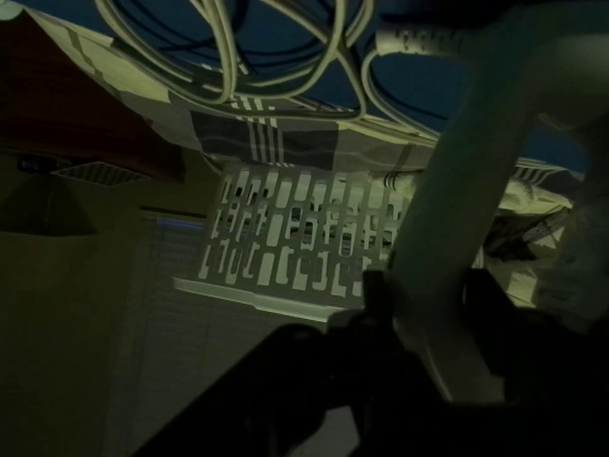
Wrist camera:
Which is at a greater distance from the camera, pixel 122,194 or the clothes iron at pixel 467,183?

Pixel 122,194.

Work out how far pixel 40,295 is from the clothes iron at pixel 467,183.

224.4 centimetres.

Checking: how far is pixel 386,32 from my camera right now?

19.7 centimetres.

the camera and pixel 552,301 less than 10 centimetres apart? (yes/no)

No.

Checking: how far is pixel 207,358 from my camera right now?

196.2 centimetres.

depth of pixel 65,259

189.1 centimetres.

